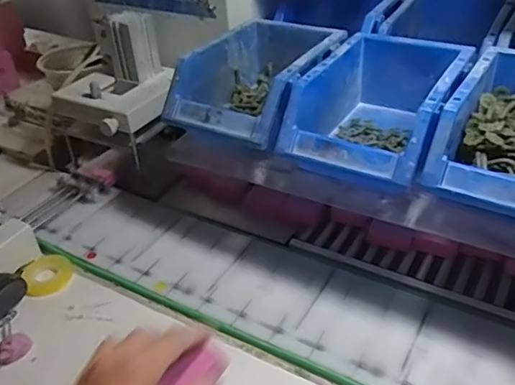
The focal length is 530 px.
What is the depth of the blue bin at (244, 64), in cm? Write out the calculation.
Edge pixels: (162, 119), (346, 33)
Real size ≈ 21.2 cm
Size in the image = √((346 - 162)² + (119 - 33)²) = 203 px
Depth = focal length × real size / size in the image = 530 × 21.2 / 203 = 55.3 cm
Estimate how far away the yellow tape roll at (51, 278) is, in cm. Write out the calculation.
Edge pixels: (21, 274), (73, 274)
Real size ≈ 5.5 cm
Size in the image = 73 - 21 = 52 px
Depth = focal length × real size / size in the image = 530 × 5.5 / 52 = 56.1 cm
